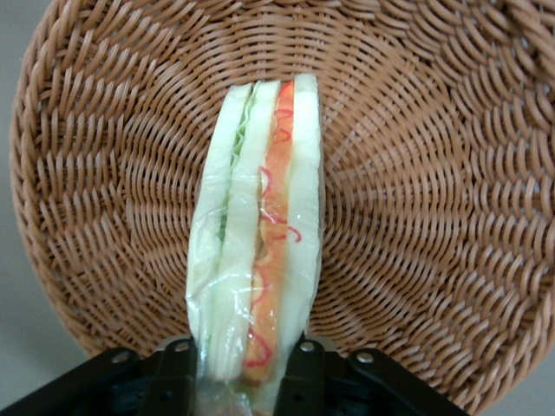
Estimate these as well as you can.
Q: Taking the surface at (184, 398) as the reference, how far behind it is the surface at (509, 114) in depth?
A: Something like 69 mm.
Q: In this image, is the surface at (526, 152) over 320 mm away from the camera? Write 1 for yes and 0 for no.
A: 0
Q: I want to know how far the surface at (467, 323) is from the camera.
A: Depth: 183 mm.
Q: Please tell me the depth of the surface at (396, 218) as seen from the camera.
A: The surface at (396, 218) sits about 200 mm away.
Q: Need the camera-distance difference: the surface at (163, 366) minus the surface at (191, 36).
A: Estimated -82 mm.
